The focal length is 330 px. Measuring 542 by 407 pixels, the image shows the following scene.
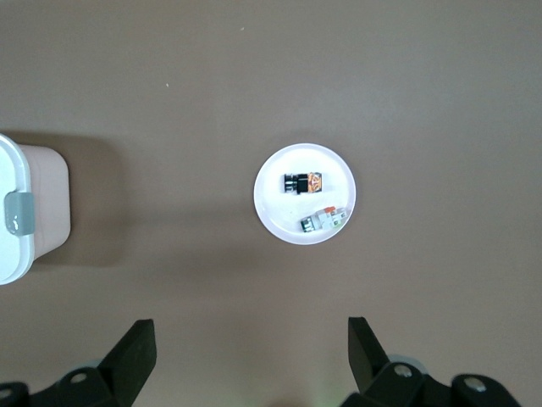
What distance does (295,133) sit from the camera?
1.971ft

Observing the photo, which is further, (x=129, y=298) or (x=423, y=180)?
(x=129, y=298)

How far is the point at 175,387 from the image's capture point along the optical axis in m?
0.693

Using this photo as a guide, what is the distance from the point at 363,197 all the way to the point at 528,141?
0.305 m

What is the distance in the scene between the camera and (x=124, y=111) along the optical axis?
2.005 ft

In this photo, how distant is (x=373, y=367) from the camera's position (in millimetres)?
113

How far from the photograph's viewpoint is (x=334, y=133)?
0.597m

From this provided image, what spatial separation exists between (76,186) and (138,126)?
174 millimetres

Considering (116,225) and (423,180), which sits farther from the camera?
(116,225)

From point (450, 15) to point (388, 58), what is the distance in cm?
12.2

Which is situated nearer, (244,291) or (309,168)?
(309,168)

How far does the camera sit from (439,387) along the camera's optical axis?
4.09 inches

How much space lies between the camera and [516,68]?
0.563 meters

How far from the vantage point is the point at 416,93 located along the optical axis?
0.579 metres

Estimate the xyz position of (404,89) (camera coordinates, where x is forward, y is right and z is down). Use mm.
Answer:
(579, 233, -205)

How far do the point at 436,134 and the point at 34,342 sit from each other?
0.915 metres

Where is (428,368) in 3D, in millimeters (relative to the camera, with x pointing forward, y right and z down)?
(655, 315, 330)

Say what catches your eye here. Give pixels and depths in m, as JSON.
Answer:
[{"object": "white plate", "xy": [276, 216], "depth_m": 0.619}, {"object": "switch", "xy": [303, 181], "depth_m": 0.586}, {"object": "box", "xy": [18, 247], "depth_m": 0.495}]
